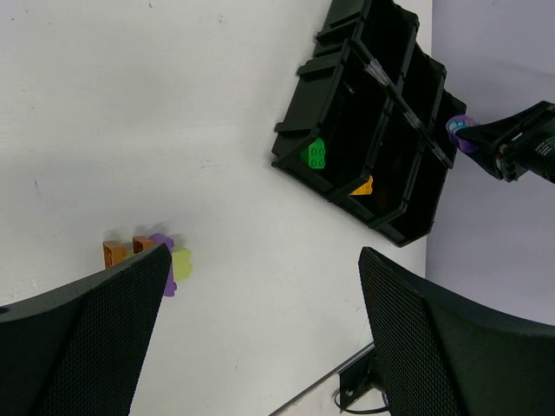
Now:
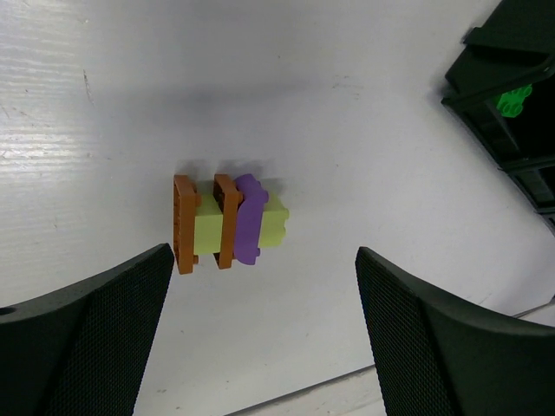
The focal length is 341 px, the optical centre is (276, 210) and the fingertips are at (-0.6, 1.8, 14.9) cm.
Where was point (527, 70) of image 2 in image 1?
[305, 138]
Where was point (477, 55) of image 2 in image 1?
[285, 136]
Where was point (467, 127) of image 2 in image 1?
[293, 177]
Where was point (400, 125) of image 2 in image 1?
[252, 185]
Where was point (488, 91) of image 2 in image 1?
[292, 152]
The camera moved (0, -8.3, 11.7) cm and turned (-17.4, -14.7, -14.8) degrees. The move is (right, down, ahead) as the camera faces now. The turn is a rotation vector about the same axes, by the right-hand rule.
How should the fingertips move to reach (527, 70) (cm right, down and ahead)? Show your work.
Same point in image 1: (305, 138)
Lens distortion: small
Corrected for the turn = (305, 138) rotated by (17.4, 14.7, 14.8) degrees = (443, 35)
Shift in x = 443 - 527 = -84 px
Pixels from centre = 443 - 276 = 167 px
Depth = (focal length × move right - pixels from centre × move ahead) / shift = (341 × 0 - 167 × 11.7) / (-84) = (0 - 1953.9) / (-84) = -1953.9 / (-84) = 23.3 cm
Right of the camera ≈ 17.5 cm
Down from the camera ≈ -9.7 cm
Offset = (right, down, depth) - fingertips = (17.5, -9.7, 23.3) - (-0.6, 1.8, 14.9) = (18.1, -11.5, 8.4) cm
Between the fingers? no
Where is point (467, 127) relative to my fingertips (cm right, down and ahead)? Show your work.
Same point in image 1: (293, 177)
Lens distortion: small
Corrected for the turn = (293, 177) rotated by (17.4, 14.7, 14.8) degrees = (413, 80)
Shift in x = 413 - 467 = -54 px
Pixels from centre = 413 - 276 = 137 px
Depth = (focal length × move right - pixels from centre × move ahead) / shift = (341 × 0 - 137 × 11.7) / (-54) = (0 - 1602.9) / (-54) = -1602.9 / (-54) = 29.7 cm
Right of the camera ≈ 16.9 cm
Down from the camera ≈ -7.2 cm
Offset = (right, down, depth) - fingertips = (16.9, -7.2, 29.7) - (-0.6, 1.8, 14.9) = (17.5, -9.0, 14.8) cm
Between the fingers? no
